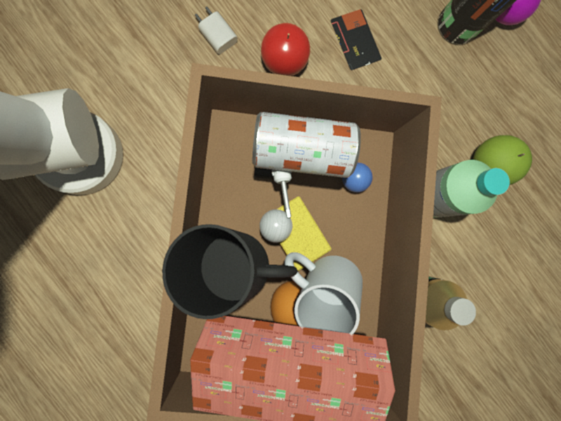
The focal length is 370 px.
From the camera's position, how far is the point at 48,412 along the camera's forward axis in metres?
0.50

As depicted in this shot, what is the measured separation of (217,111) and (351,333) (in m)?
0.36

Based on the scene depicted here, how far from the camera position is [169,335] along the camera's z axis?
0.40m

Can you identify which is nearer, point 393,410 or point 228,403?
point 228,403

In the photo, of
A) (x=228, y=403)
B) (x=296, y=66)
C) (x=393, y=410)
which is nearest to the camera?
(x=228, y=403)

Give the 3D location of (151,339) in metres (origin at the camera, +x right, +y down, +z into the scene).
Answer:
(-0.181, 0.181, 0.517)

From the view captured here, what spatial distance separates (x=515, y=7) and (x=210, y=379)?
64.3 centimetres

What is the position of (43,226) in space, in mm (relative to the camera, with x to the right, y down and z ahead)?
(-330, 22, 515)

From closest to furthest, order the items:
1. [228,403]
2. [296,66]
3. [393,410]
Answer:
[228,403] < [393,410] < [296,66]

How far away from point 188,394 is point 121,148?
33.9 centimetres

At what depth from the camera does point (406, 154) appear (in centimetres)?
50.4

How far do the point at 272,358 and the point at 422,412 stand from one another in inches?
12.50

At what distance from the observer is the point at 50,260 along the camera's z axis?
1.683 ft

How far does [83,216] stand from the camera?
0.52 metres

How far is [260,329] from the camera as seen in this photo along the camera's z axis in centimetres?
39.5

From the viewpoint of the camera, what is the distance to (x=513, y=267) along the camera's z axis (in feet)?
1.86

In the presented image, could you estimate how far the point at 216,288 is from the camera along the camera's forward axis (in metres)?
0.44

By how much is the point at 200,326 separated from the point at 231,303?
0.14 metres

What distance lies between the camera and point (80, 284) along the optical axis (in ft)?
1.69

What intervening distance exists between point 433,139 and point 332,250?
20.5cm

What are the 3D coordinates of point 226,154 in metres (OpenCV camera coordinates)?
(-0.078, -0.081, 0.540)

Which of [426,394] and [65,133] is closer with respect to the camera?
[65,133]
